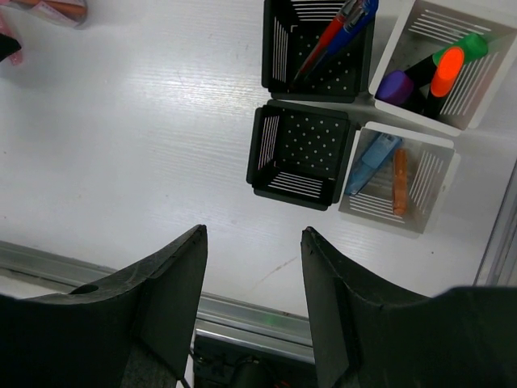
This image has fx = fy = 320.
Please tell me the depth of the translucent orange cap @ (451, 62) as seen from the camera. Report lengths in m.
The camera is 0.233m from the translucent orange cap @ (451, 62).
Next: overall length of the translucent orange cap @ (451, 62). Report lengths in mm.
Looks like 39mm.
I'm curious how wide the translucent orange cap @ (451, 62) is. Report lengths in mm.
Looks like 17mm.
